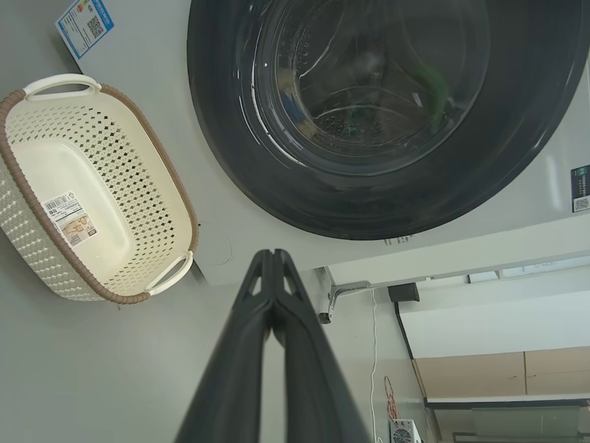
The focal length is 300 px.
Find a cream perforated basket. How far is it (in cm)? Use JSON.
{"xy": [83, 191], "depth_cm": 49.7}
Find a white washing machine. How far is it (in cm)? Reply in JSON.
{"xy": [381, 127], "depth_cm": 43.1}
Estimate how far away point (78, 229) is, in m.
0.474
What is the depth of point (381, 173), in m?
0.438
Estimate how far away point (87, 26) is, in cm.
46.8
